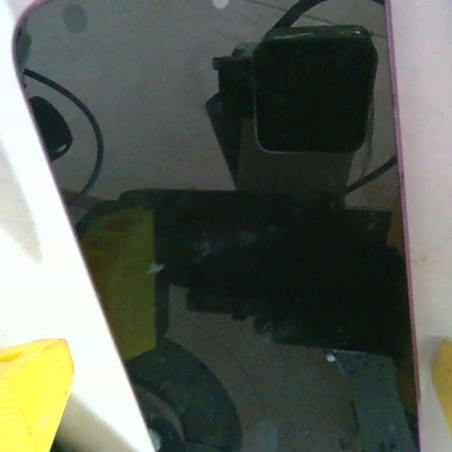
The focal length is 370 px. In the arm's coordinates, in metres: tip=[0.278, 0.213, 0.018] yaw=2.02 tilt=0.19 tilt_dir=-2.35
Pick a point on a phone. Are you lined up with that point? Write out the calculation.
Phone: at (231, 188)
Going straight down, the gripper lands at: (254, 346)
Error right in the image: about -0.006 m
Error up in the image: about 0.043 m
Image right, in the arm's axes = (cos(yaw), sin(yaw)) = (cos(2.02), sin(2.02)) = (-0.434, 0.901)
Image up, in the arm's axes = (-sin(yaw), cos(yaw)) = (-0.901, -0.434)
Move = error right * image right + error up * image up = -0.006 * (-0.434, 0.901) + 0.043 * (-0.901, -0.434) = (-0.036, -0.024) m
New position = tip + move = (0.278, 0.213) + (-0.036, -0.024) = (0.242, 0.189) m
Distance to move = sqrt((-0.036)^2 + (-0.024)^2) = 0.043 m
Lined up (within 0.02 m)? 0.043 >= 0.02, so no
